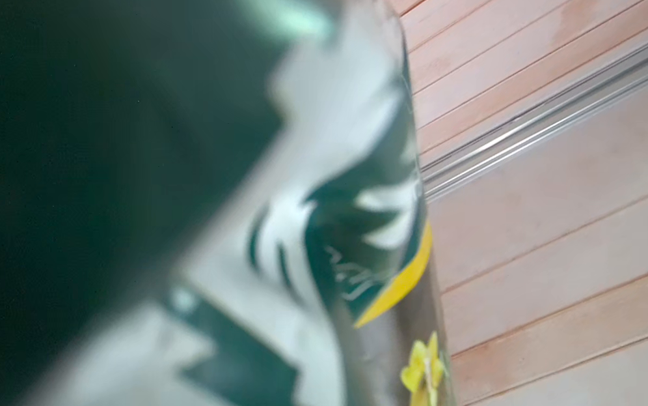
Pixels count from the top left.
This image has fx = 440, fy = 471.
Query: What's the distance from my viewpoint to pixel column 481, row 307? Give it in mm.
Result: 644 millimeters
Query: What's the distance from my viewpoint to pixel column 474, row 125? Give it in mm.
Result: 646 millimeters
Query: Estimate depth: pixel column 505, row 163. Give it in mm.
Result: 683 millimeters
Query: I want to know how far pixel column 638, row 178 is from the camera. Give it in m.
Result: 0.629 meters
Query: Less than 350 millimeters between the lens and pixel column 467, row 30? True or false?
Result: false
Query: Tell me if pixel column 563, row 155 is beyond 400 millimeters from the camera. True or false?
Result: true
